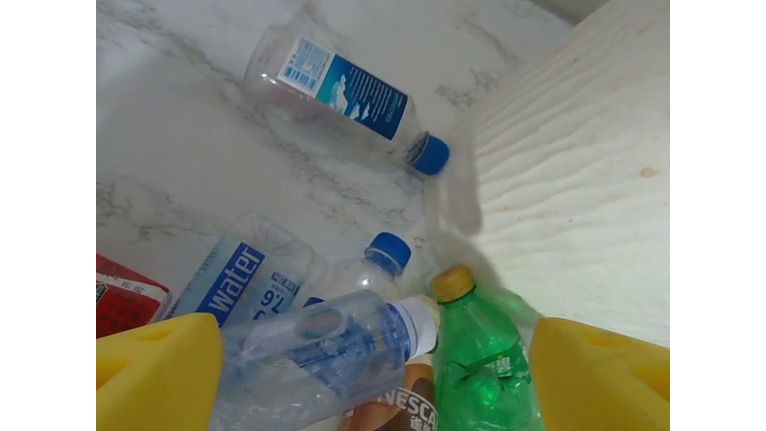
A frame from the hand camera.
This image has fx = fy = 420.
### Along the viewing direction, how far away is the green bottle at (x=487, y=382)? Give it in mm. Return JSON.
{"result_mm": 261}

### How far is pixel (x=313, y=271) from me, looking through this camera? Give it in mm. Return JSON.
{"result_mm": 281}

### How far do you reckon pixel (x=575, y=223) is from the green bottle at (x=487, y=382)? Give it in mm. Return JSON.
{"result_mm": 111}

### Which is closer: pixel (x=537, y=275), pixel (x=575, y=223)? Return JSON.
{"result": "pixel (x=575, y=223)"}

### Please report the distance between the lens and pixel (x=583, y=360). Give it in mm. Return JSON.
{"result_mm": 74}

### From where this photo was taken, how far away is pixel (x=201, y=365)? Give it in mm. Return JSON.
{"result_mm": 85}

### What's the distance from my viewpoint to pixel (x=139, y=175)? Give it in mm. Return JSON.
{"result_mm": 269}

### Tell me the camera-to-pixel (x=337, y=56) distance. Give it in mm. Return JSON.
{"result_mm": 294}

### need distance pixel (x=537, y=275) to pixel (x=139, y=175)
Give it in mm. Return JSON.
{"result_mm": 265}

